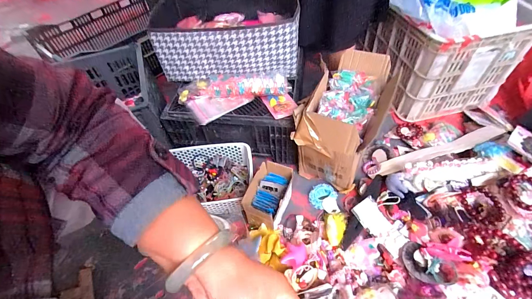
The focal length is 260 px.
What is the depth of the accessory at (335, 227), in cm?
66.9
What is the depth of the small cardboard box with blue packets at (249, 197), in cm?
67.7
